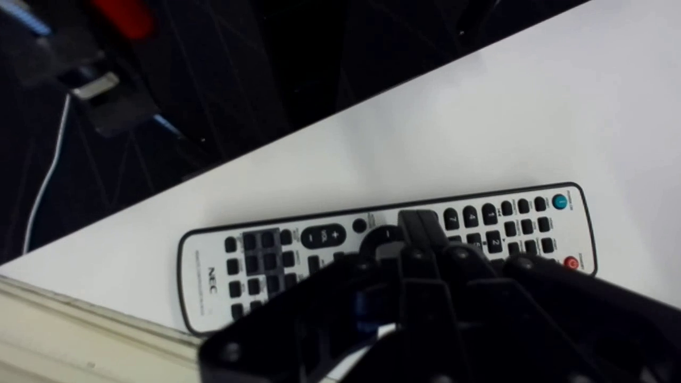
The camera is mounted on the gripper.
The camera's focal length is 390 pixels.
distance camera to the spot at pixel (26,320): 7.2 inches
distance camera to the spot at pixel (397,258): 5.2 inches
distance camera to the spot at pixel (376,212): 7.6 inches
